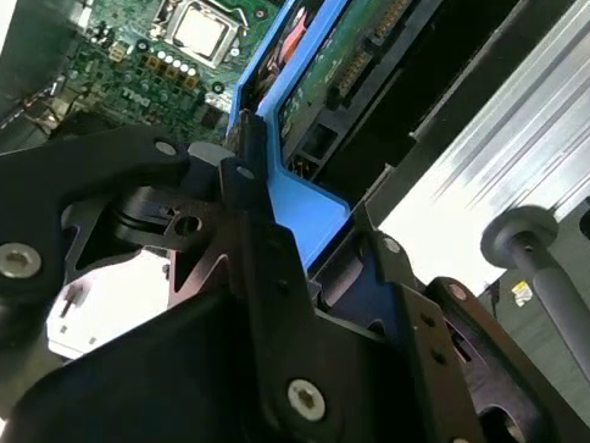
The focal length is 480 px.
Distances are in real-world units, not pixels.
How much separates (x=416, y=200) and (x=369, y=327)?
0.435 meters

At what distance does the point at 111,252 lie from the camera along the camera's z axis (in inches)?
3.85

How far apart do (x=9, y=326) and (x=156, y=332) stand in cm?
2.0

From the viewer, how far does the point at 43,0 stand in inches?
11.47

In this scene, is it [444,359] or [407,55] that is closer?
[444,359]

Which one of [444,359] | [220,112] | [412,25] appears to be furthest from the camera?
[220,112]

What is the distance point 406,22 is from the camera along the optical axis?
118mm

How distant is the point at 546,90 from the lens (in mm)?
463

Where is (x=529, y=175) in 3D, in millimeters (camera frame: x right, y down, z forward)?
(241, -48, 514)

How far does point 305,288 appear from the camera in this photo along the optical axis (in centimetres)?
8.6

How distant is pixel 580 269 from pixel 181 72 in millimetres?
1722

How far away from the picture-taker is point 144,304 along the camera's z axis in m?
0.594

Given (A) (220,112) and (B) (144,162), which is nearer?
(B) (144,162)

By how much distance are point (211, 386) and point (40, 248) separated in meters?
0.032

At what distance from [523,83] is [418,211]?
16.0cm

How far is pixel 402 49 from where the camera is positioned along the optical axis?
0.121 meters

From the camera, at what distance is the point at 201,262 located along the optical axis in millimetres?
102

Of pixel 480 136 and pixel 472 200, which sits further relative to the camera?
pixel 472 200

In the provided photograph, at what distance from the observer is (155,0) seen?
38.3cm

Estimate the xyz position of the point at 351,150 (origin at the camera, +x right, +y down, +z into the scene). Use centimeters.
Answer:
(1.6, -2.0, 13.5)

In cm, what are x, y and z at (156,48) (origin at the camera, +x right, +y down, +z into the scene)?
(-12.0, -15.0, 40.4)

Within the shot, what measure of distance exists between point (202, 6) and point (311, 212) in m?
0.317

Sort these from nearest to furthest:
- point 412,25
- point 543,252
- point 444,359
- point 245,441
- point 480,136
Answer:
point 245,441
point 444,359
point 412,25
point 480,136
point 543,252
